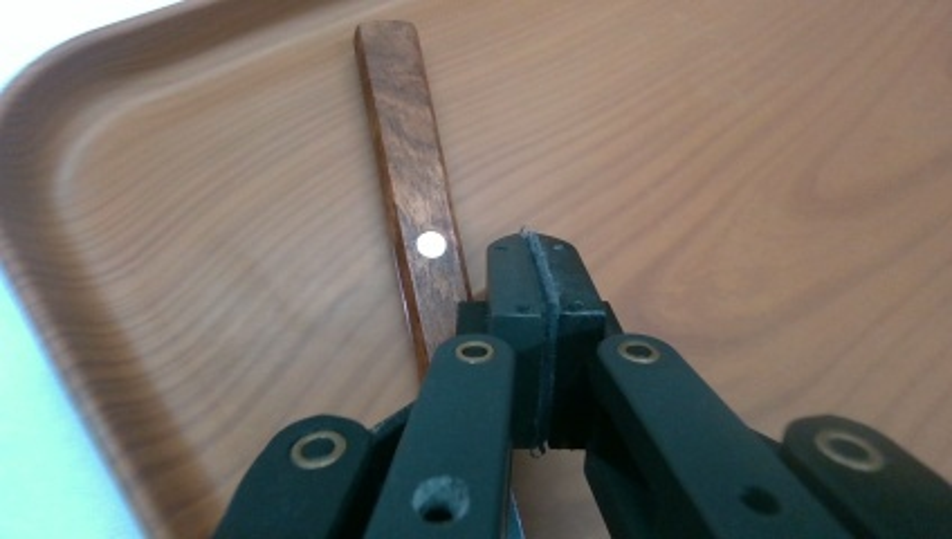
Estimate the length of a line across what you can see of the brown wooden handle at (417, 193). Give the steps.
Physical size: about 1.3 cm
Edges: (386, 200), (447, 187)
Apparent size = sqrt((447 - 386)^2 + (200 - 187)^2) = 62 px
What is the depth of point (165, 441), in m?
0.088
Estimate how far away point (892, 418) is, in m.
0.124
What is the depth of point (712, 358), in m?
0.119
